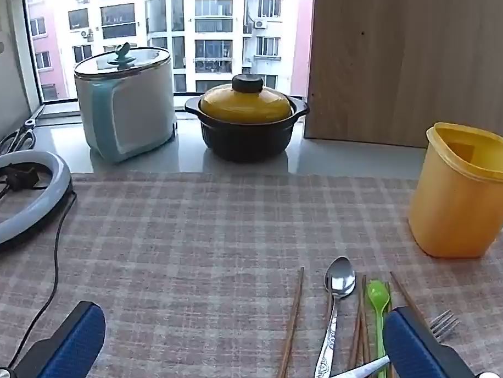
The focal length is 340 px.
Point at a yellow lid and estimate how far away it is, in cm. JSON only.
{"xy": [243, 100], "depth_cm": 49.7}
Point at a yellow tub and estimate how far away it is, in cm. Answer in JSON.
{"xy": [475, 177], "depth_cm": 28.8}
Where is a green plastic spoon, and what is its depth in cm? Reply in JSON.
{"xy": [377, 291], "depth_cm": 33.9}
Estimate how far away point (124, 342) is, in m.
0.29
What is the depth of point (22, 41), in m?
0.57
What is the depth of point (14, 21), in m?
0.52
